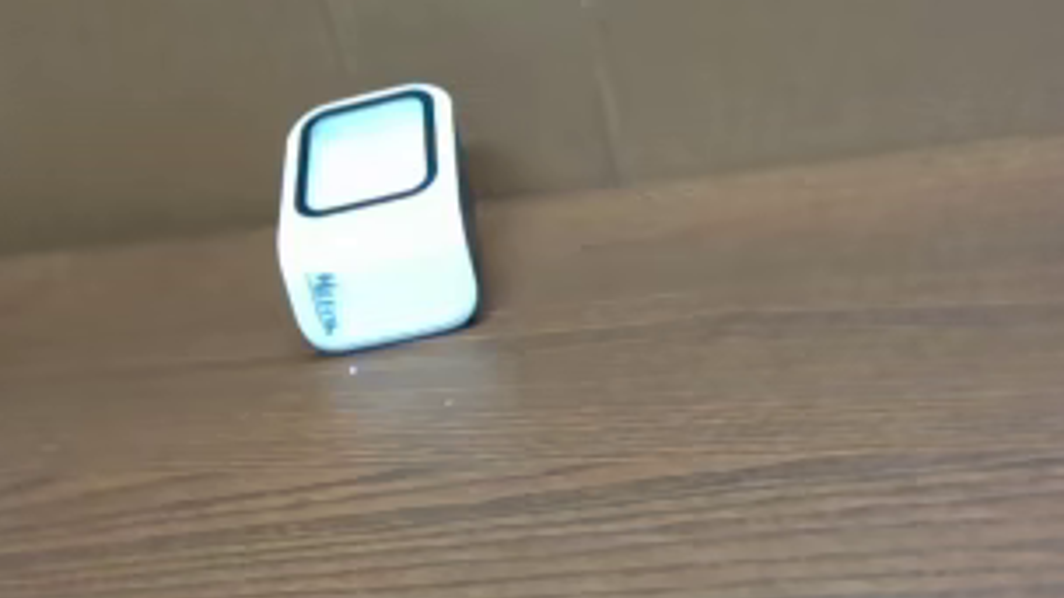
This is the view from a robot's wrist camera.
What does the small white boxy scanner seen at (372, 239) measure across? Round it. Don't use digits.
Answer: nine centimetres
